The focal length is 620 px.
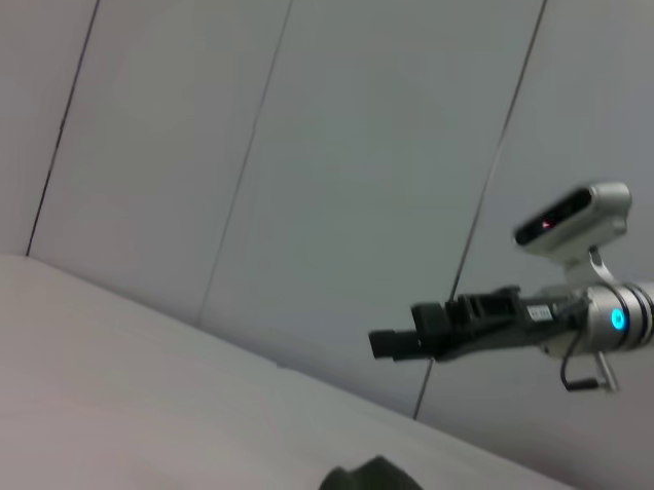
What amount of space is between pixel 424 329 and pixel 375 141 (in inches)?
21.73

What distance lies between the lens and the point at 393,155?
92.0 centimetres

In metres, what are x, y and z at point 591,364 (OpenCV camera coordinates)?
(0.331, 0.150, 0.794)

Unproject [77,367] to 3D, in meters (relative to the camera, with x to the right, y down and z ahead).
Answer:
(-0.270, 0.133, 0.680)

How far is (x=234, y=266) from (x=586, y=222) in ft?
1.97

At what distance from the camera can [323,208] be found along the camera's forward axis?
0.95 meters

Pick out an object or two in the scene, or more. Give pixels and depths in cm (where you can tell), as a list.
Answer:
- shirt [372, 477]
- pale panelled wall [306, 152]: 97.4 cm

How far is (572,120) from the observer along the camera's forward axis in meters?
0.83

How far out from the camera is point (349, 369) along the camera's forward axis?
2.997 feet

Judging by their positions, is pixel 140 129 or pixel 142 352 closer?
pixel 142 352

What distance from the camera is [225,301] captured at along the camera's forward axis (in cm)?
100.6

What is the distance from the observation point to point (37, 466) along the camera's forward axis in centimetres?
44.7

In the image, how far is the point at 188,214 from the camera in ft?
3.43

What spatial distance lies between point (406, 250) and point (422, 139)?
0.531 feet

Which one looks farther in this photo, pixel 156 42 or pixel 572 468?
pixel 156 42

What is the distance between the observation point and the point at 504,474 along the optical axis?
29.73 inches

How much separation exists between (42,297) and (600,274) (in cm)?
76.0
